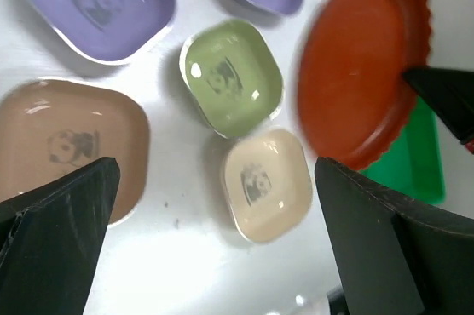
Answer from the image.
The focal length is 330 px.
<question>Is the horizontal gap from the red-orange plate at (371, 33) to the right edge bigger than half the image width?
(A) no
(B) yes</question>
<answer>(A) no</answer>
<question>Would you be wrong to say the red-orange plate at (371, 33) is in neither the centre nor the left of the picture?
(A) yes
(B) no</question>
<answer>(B) no</answer>
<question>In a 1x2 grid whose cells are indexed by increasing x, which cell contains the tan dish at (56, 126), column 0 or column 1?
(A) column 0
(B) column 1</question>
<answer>(A) column 0</answer>
